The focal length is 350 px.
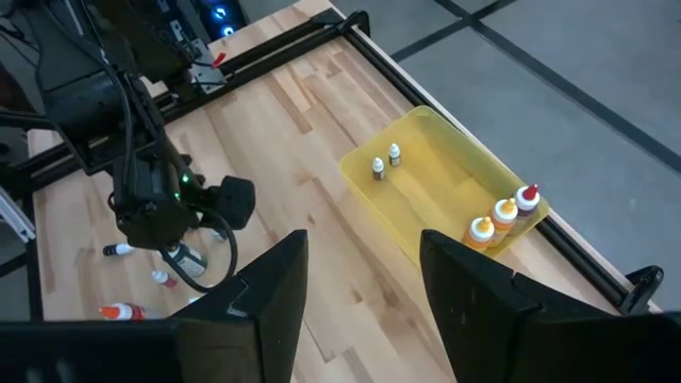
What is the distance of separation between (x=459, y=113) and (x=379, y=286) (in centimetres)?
140.6

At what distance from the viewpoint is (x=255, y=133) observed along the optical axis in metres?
0.680

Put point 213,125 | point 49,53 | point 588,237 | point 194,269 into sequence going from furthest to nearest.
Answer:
1. point 588,237
2. point 213,125
3. point 194,269
4. point 49,53

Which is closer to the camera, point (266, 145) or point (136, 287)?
point (136, 287)

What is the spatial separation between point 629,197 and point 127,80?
1720 millimetres

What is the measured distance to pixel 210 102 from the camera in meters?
0.742

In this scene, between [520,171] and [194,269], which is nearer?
[194,269]

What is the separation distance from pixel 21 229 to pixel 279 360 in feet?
2.596

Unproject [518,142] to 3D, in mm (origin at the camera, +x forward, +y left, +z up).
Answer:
(1571, -820, 213)

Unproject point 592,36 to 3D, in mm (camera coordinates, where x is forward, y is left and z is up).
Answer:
(1828, -1352, 810)

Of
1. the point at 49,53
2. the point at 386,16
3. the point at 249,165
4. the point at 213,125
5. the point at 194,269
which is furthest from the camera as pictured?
the point at 386,16

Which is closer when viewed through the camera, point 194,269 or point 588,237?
point 194,269

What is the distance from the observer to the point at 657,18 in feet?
5.969

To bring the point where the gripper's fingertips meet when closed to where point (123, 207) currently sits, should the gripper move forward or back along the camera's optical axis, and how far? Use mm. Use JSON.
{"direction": "forward", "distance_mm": 202}

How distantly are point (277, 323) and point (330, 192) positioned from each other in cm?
52.3

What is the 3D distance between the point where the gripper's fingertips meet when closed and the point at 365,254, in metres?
0.429

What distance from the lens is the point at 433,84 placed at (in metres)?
1.814

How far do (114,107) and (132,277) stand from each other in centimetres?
35.5

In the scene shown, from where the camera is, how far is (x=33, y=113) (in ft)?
1.950

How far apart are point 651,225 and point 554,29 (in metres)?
1.177

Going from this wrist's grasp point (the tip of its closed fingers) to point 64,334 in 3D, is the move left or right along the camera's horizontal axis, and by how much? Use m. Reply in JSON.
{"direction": "left", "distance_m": 0.038}

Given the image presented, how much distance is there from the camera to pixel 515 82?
1747 mm

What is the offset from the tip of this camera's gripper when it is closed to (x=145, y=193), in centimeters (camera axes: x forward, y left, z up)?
(20.6, 18.7, 1.4)

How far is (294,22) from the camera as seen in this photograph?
2.712ft

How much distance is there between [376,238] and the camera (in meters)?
0.540

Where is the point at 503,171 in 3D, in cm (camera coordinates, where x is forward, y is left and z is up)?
(52.1, -24.9, 2.5)

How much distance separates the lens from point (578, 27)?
1.878 metres
